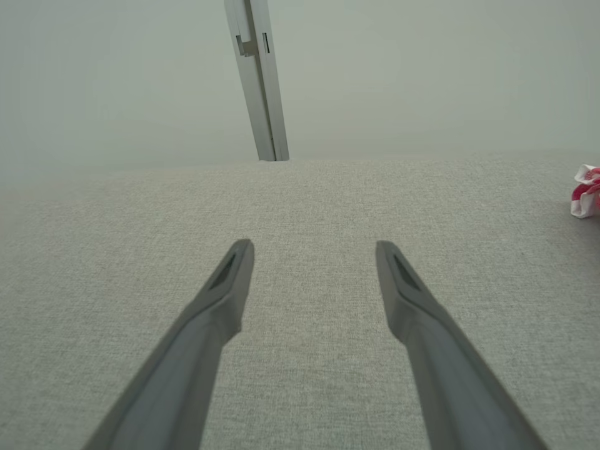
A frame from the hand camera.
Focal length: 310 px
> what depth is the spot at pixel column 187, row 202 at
Its depth is about 13.4 in.
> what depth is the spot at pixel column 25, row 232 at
Its depth is about 13.2 in.
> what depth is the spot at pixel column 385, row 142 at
Its depth is about 27.0 in.
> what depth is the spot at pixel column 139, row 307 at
Its depth is about 8.9 in.
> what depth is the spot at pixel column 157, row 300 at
Its depth is about 9.0 in.
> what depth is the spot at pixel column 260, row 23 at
Its depth is about 22.7 in.
